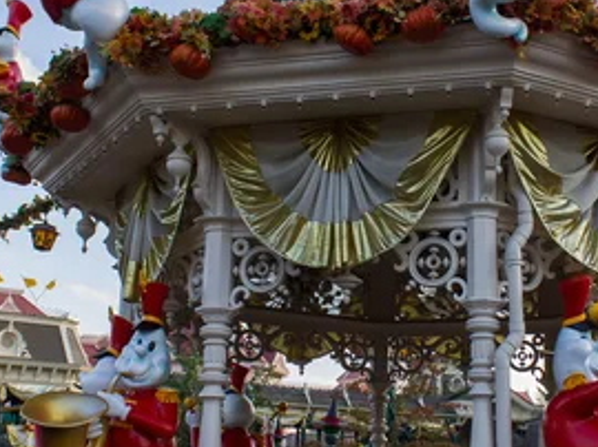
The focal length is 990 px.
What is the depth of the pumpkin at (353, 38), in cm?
596.5
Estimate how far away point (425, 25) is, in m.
5.879
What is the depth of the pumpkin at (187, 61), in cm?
620.3
